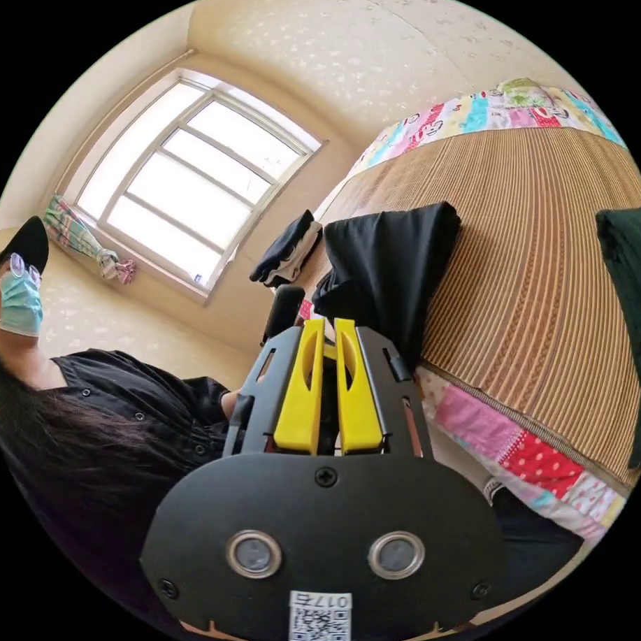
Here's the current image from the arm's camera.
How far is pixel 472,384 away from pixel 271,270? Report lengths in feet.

2.7 ft.

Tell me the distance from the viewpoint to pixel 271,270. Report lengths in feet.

2.7 ft.

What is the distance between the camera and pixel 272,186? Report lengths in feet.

5.3 ft.

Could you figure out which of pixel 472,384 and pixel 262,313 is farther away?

Pixel 262,313.

